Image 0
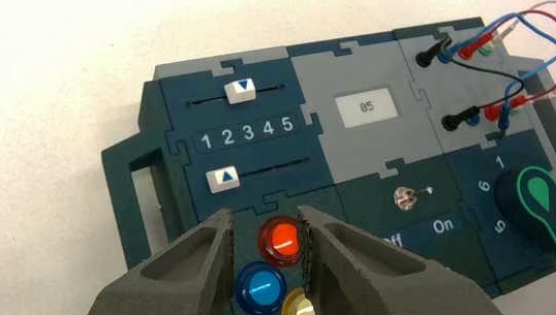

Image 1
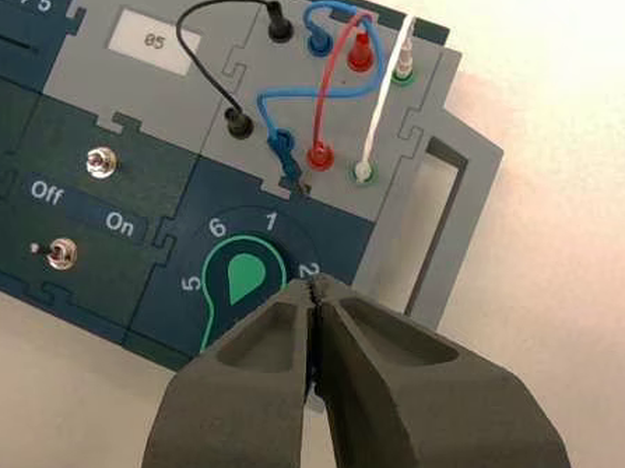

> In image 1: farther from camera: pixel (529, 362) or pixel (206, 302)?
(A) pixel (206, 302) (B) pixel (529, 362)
B
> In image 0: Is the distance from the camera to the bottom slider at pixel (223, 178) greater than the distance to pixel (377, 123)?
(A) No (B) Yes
A
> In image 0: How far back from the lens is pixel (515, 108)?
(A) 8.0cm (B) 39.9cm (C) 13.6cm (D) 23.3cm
B
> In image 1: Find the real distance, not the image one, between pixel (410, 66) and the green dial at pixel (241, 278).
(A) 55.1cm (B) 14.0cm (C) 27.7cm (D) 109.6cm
B
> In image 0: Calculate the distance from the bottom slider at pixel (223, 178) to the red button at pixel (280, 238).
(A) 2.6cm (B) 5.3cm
B
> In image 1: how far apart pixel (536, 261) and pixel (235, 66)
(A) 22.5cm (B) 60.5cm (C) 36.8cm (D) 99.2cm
A
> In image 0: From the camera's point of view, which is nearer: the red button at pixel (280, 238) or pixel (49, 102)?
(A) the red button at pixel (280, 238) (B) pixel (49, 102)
A
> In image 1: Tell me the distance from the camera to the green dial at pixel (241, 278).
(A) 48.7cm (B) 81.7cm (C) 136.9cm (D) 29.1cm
D
